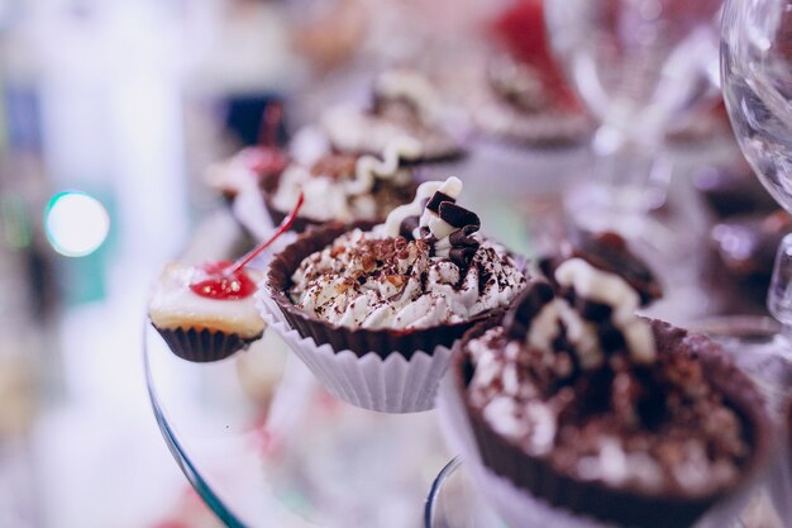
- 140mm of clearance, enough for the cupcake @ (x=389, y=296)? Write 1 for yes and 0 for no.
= 1
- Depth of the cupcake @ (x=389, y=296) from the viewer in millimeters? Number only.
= 275
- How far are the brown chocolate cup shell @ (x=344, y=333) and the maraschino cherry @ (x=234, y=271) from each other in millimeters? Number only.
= 48
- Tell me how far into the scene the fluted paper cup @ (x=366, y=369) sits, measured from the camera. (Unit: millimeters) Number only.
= 270
